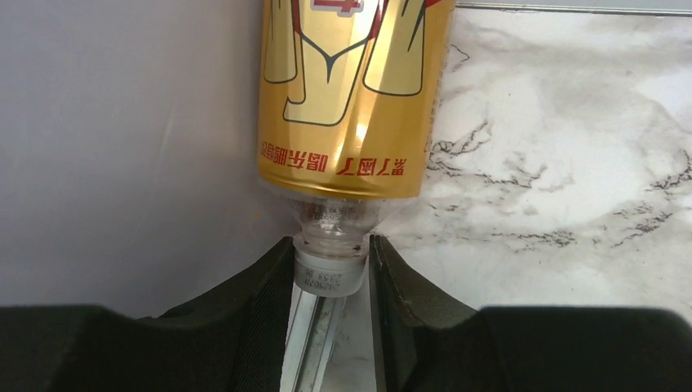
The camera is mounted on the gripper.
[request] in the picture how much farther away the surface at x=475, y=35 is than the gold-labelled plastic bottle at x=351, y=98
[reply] 66 mm
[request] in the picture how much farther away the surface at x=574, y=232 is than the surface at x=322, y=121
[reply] 33 mm
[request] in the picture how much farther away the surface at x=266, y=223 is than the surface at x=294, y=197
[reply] 33 mm
